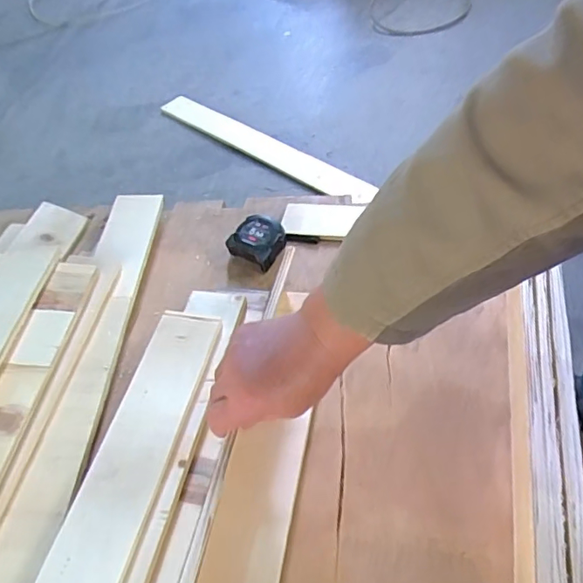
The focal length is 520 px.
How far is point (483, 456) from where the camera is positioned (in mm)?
481

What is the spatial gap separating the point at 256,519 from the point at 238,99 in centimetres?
111.8

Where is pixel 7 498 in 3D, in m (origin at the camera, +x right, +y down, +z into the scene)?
(-0.271, 0.198, 0.494)

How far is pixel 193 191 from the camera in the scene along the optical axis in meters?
1.10

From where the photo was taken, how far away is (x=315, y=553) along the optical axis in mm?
449

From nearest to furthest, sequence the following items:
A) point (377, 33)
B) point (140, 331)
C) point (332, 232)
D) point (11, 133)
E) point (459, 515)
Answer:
point (459, 515) → point (140, 331) → point (332, 232) → point (11, 133) → point (377, 33)

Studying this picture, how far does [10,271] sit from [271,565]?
1.507 ft

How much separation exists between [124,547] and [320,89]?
3.959ft

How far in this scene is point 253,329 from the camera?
446 millimetres

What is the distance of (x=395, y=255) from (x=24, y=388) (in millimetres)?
420

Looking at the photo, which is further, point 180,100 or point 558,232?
point 180,100

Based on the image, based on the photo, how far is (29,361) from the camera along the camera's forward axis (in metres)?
0.57

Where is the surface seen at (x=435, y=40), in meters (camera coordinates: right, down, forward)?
(0.409, -0.711, 1.466)

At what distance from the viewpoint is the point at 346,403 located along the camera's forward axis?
1.755ft

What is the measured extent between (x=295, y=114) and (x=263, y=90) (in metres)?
0.14

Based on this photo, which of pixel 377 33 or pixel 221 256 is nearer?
pixel 221 256

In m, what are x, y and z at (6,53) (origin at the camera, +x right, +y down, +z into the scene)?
(-0.810, -0.676, 1.471)

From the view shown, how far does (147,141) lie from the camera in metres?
1.23

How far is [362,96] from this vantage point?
52.68 inches

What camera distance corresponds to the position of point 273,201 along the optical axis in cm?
76.2

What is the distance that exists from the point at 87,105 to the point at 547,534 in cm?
139.1

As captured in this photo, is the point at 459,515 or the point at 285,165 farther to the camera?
the point at 285,165

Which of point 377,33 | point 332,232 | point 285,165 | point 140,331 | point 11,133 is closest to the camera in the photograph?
point 140,331
